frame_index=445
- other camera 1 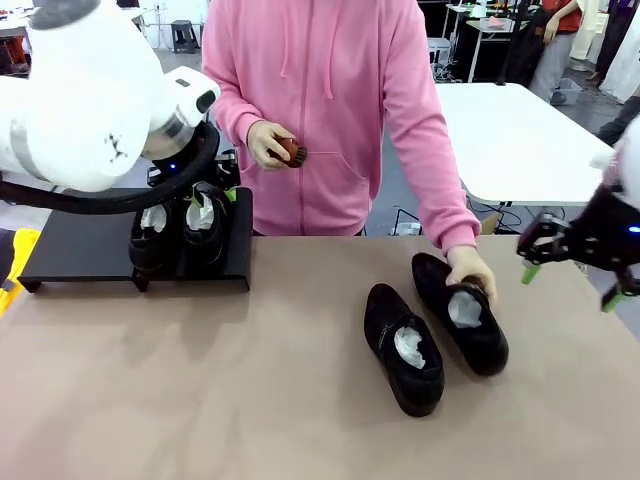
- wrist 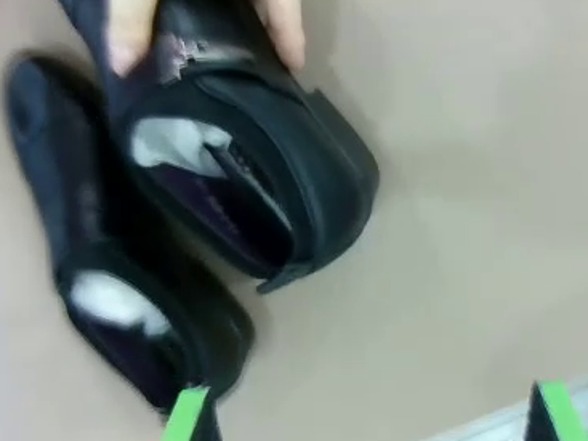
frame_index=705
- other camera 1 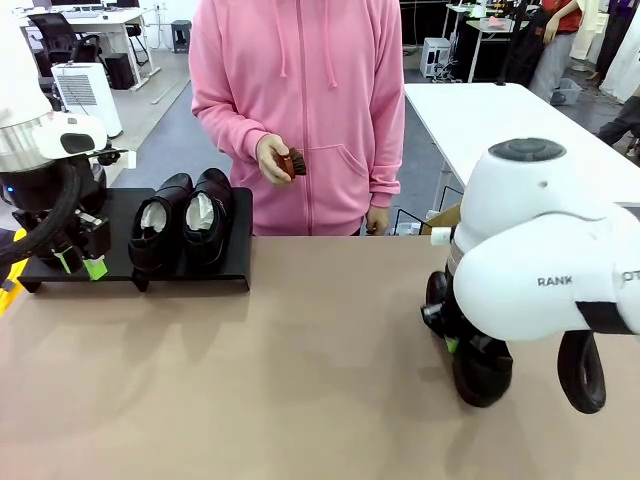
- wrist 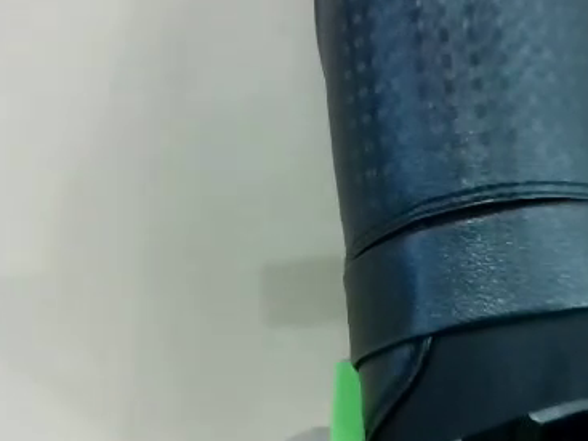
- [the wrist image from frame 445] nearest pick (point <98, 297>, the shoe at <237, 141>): The shoe at <237, 141>
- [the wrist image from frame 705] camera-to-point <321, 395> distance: 10in
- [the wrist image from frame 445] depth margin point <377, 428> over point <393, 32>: 3in
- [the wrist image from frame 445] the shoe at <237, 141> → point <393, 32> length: 5in
